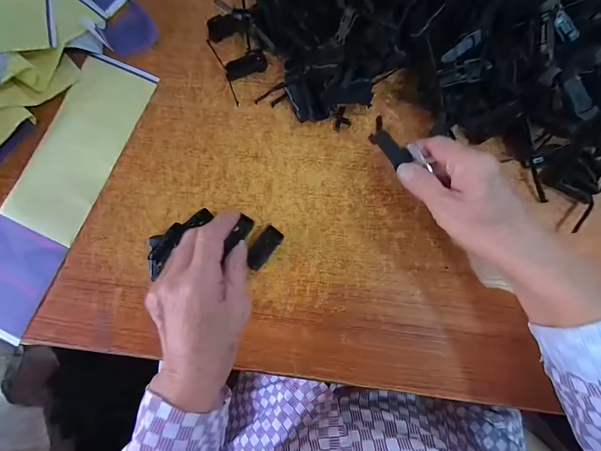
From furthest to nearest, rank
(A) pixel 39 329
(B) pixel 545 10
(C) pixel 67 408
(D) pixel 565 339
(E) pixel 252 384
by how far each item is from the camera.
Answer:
(C) pixel 67 408 → (E) pixel 252 384 → (A) pixel 39 329 → (B) pixel 545 10 → (D) pixel 565 339

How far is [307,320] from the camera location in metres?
0.311

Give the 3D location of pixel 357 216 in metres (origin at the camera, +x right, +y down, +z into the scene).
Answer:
(0.060, -0.009, 0.323)

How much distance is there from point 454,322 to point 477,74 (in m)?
0.243

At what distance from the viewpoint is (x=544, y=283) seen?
0.212 m

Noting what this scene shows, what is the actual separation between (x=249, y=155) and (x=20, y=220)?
0.882ft

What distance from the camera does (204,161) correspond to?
34.0 cm

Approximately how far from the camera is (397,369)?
0.302 metres

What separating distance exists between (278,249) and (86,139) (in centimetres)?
26.5

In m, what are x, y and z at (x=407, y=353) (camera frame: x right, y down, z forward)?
(0.108, 0.129, 0.303)

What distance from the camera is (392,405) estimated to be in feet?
1.066

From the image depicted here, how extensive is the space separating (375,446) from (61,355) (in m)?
0.549

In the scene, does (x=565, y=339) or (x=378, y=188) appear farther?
(x=378, y=188)

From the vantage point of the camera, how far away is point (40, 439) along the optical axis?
43.5cm

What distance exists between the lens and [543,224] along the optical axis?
1.034ft

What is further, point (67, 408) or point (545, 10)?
point (67, 408)

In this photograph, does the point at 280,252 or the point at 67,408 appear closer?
the point at 280,252

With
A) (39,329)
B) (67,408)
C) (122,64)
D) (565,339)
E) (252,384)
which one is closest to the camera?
(565,339)

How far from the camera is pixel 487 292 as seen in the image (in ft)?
0.992

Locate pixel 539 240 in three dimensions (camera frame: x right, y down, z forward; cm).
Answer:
(16.9, 1.1, 21.4)

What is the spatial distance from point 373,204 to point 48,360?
577 millimetres

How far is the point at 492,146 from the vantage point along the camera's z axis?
0.322 m

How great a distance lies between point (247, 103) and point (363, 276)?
9.12 inches
